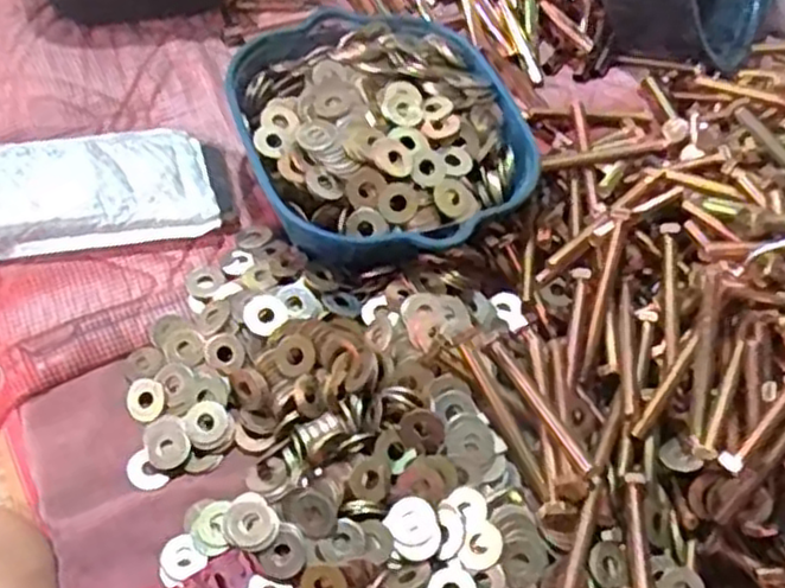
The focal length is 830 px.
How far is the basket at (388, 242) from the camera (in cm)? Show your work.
Edges: (321, 9), (442, 252)
Physical span ≈ 18.1 cm
Apparent span = √((442 - 321)² + (252 - 9)²) = 271 px
Depth = focal length × physical span / apparent span = 830 × 18.1 / 271 = 55.4 cm
